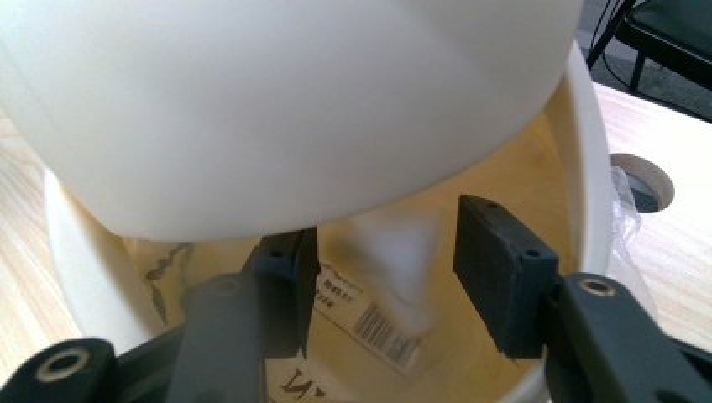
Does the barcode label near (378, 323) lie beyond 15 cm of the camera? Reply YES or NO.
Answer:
YES
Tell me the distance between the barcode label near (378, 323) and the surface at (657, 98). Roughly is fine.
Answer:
About 133 cm
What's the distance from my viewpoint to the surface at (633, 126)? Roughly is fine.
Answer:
About 28 cm
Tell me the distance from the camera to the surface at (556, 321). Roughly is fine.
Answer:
About 6 cm
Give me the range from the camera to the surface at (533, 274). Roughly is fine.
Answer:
About 7 cm
